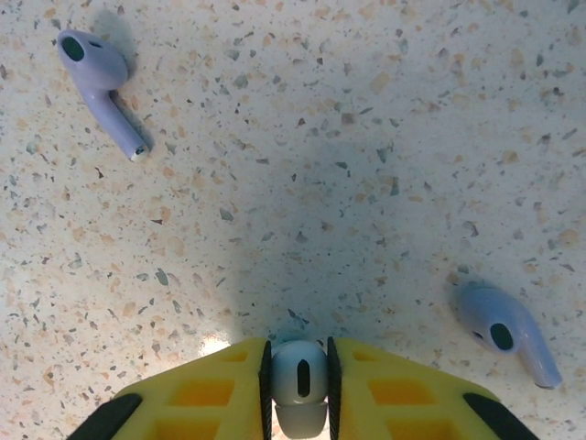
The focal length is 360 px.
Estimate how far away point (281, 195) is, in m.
0.095
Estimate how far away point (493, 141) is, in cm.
8.7
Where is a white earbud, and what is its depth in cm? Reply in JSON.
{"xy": [299, 383], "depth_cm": 8.2}
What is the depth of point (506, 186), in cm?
8.8
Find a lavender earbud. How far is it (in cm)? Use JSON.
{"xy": [101, 78], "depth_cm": 8.6}
